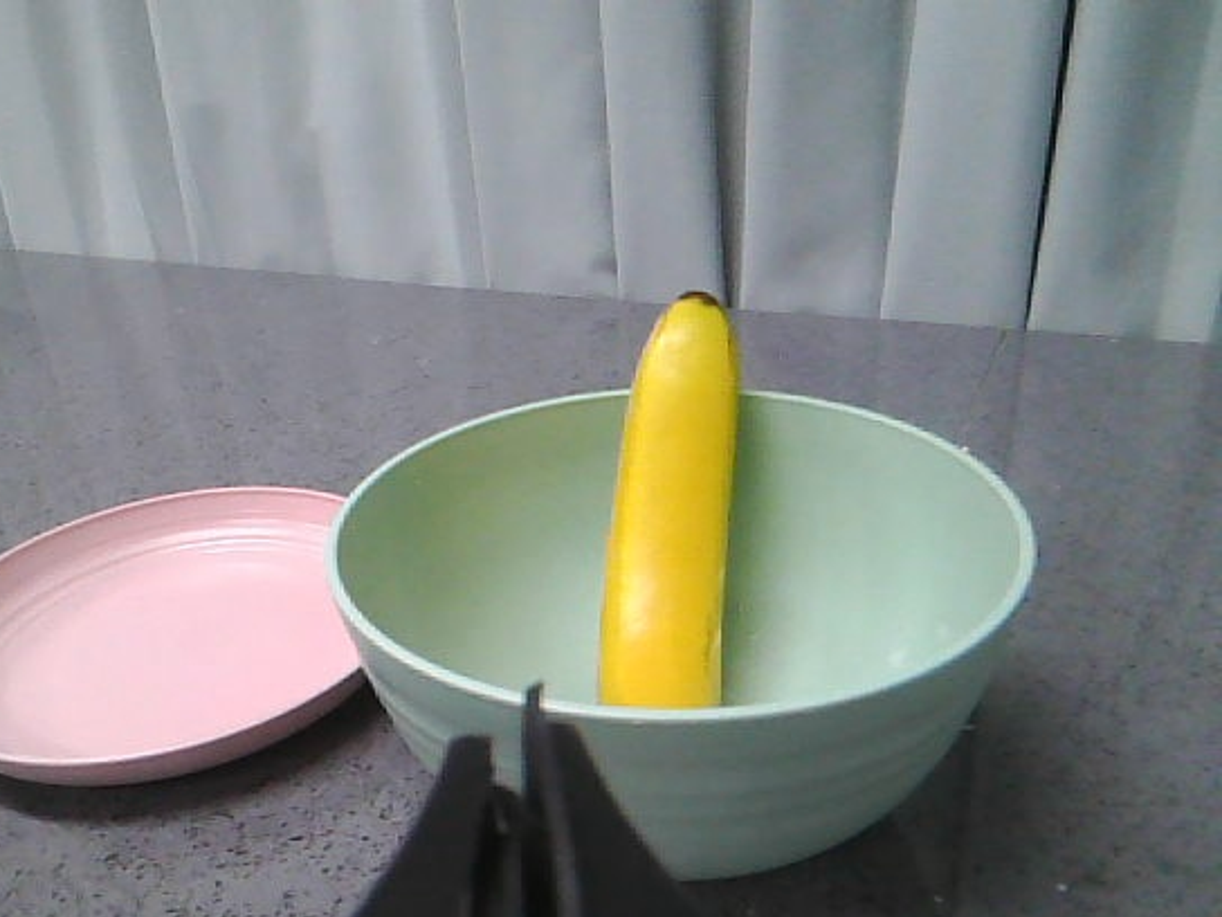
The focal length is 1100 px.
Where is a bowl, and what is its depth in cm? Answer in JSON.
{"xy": [879, 549], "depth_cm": 37.4}
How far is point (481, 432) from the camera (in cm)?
39.9
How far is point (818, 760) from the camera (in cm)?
25.1
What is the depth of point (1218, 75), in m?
0.618
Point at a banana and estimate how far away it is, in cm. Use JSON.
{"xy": [661, 641], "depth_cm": 34.8}
